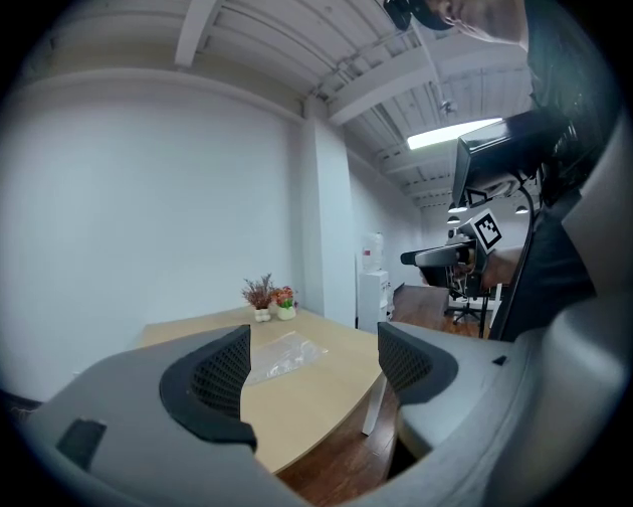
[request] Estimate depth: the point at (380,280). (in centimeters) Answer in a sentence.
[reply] The depth of the point at (380,280) is 171.0 centimeters.
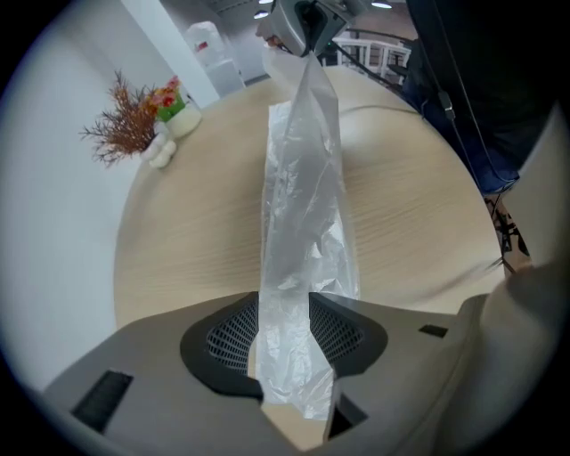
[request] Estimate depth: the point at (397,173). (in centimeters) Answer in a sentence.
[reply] The depth of the point at (397,173) is 15.0 centimeters.
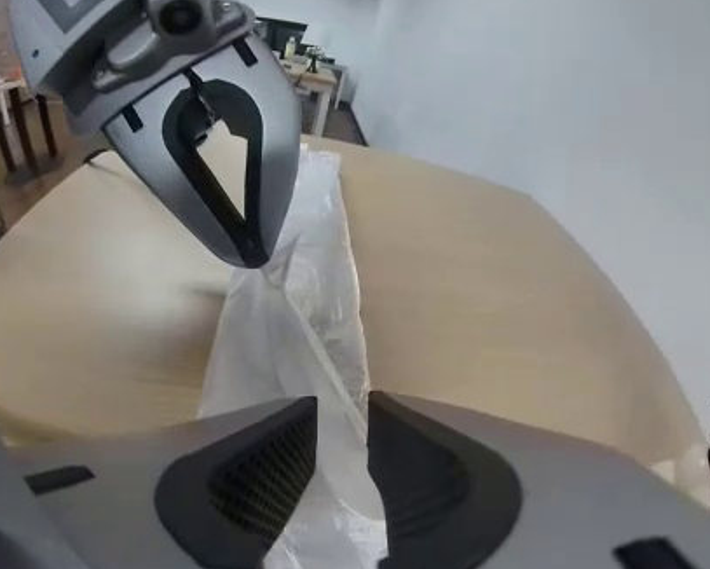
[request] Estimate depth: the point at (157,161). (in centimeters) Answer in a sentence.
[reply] The depth of the point at (157,161) is 9.3 centimeters.
